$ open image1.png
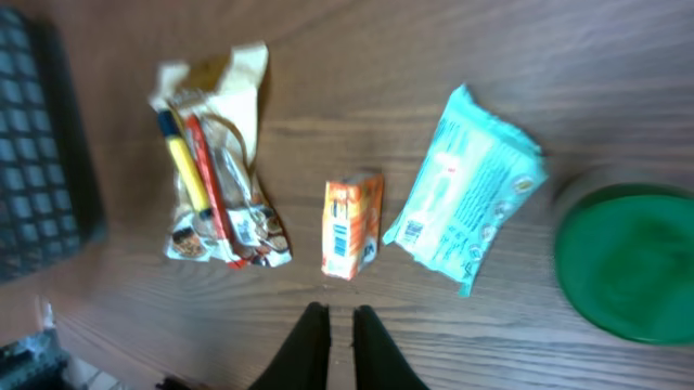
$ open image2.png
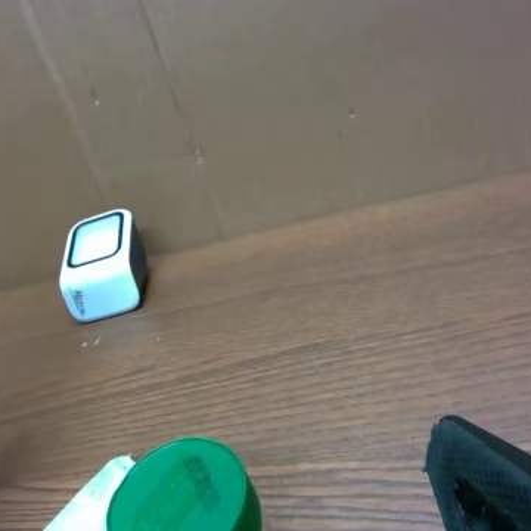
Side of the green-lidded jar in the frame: left.
